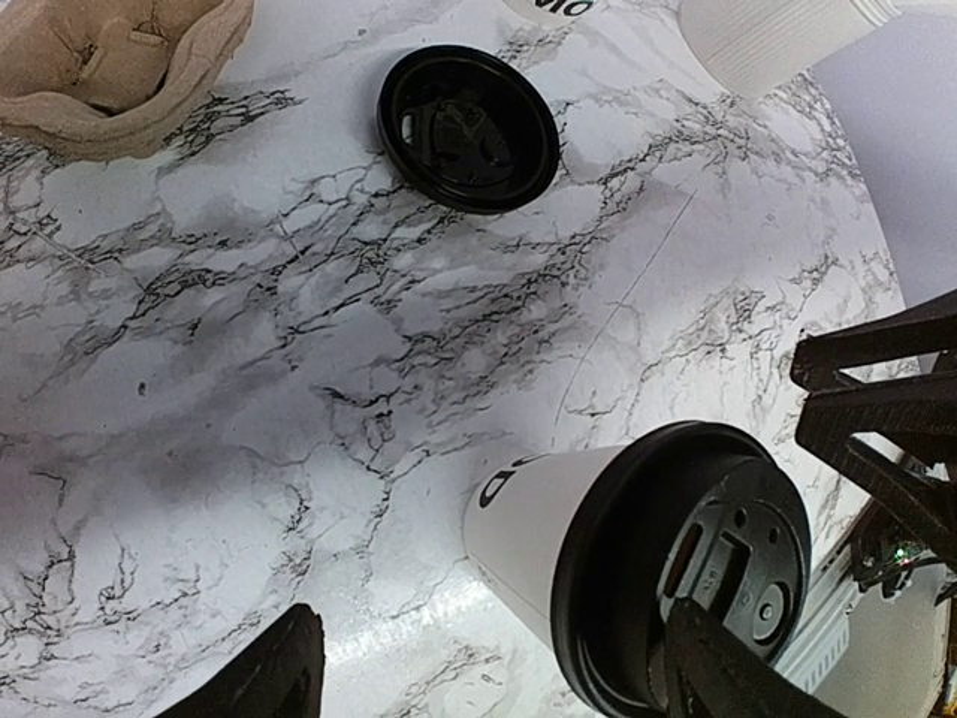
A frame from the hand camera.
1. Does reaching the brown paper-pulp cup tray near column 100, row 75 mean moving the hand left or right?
For the brown paper-pulp cup tray near column 100, row 75, it's left.
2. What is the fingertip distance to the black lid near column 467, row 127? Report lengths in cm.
Something like 21.8 cm.
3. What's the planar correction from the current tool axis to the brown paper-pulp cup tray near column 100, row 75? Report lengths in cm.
The in-plane displacement from the gripper axis to the brown paper-pulp cup tray near column 100, row 75 amounts to 16.9 cm to the left and 14.1 cm up.
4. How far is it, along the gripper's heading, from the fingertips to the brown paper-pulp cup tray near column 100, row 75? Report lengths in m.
Still 0.124 m.
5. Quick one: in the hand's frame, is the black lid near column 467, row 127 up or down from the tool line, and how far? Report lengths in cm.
For the arm to point straight at the black lid near column 467, row 127, its up/down shift in the gripper's frame is 9.9 cm up.
